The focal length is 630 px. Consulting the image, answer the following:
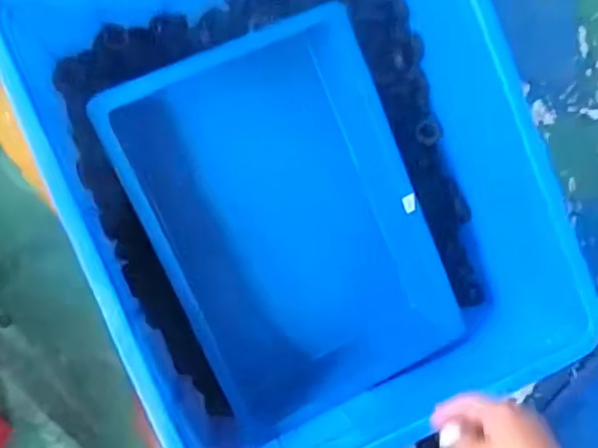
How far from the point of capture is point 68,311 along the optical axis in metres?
0.976

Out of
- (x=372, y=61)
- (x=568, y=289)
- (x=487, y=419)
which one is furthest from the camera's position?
(x=372, y=61)

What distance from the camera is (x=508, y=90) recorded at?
716 mm

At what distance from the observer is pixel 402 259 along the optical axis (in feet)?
2.748

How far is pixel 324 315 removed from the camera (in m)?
0.861

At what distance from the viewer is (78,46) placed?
842mm

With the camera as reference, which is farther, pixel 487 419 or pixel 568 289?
pixel 568 289

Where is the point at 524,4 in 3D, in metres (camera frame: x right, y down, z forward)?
(0.421, -0.411, 1.175)

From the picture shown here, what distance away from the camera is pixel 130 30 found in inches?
34.80

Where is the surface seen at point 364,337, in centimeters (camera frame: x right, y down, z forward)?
(9.0, 15.5, 86.0)

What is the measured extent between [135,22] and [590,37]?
84.4 centimetres

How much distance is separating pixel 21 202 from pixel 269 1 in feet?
1.560

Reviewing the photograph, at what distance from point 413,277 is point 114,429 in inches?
20.57

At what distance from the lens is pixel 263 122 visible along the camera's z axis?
806 mm

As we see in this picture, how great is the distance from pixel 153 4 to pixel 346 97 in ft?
1.024

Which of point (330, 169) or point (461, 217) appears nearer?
point (330, 169)

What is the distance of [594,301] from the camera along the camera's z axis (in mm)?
702

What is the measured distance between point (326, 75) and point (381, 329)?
34.5 centimetres

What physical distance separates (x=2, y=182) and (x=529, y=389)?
3.018 feet

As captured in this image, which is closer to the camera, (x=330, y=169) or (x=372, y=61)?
(x=330, y=169)

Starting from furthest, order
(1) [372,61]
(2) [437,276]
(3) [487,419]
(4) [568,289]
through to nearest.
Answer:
1. (1) [372,61]
2. (2) [437,276]
3. (4) [568,289]
4. (3) [487,419]

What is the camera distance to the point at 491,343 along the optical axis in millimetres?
900

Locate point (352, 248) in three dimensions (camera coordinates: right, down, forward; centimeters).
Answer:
(7.3, 3.3, 85.4)
